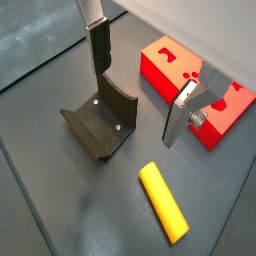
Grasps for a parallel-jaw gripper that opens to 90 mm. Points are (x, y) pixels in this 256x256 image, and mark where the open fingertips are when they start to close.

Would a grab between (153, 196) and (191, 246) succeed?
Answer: No

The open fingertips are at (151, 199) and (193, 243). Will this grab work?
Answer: No

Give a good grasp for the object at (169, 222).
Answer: [[147, 211], [173, 190]]

